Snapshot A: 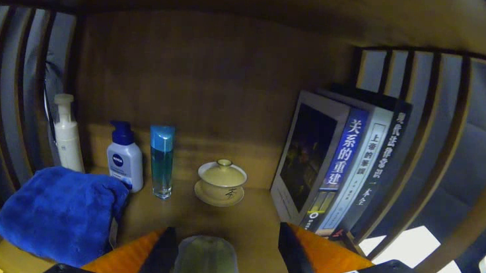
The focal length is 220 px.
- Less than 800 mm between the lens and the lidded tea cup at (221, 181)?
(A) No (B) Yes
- B
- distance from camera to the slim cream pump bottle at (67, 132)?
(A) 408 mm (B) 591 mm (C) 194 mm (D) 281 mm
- D
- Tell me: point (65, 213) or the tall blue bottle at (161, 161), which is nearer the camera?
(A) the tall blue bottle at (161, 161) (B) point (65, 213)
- B
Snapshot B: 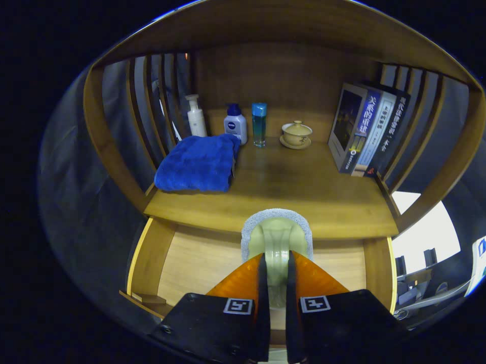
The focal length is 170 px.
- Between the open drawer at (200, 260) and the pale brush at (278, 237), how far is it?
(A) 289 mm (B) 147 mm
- A
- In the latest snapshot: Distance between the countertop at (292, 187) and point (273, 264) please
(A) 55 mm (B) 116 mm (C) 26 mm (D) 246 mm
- D
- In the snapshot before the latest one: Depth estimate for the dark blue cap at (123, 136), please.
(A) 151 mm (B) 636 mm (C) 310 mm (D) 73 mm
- C
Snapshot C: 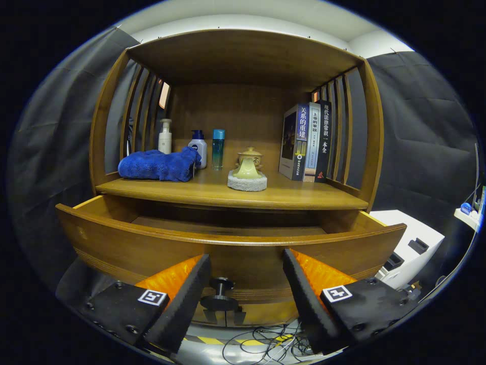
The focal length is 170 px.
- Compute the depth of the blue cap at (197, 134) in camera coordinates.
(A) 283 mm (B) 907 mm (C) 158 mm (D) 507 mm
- D
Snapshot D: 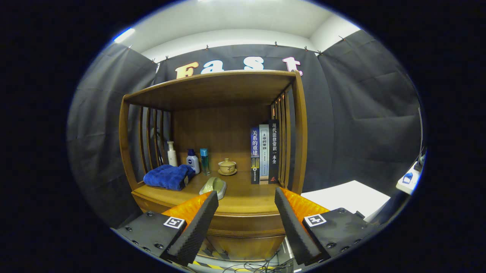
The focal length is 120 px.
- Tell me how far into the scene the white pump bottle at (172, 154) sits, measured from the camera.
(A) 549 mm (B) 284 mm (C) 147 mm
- A
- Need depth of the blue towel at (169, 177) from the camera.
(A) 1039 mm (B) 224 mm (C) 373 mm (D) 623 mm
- C
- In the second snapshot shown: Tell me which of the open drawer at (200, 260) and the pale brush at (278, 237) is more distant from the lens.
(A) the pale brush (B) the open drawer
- B
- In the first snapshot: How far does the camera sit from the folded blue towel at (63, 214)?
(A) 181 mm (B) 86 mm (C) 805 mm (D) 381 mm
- A
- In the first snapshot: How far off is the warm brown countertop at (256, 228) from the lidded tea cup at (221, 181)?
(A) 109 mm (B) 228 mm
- A
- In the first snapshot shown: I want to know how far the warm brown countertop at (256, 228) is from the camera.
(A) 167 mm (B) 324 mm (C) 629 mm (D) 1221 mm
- B
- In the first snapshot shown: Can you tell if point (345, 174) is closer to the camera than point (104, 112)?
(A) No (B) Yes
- B
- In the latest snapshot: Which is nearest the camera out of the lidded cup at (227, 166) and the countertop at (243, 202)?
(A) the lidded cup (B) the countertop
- B
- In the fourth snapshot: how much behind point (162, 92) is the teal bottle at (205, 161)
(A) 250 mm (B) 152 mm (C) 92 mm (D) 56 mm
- A
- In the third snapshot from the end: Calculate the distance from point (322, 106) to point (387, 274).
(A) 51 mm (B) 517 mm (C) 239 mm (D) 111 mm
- B
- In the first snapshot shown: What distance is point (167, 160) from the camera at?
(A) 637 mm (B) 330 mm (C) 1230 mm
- B
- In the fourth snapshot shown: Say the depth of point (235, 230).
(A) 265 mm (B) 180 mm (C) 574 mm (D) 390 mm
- A
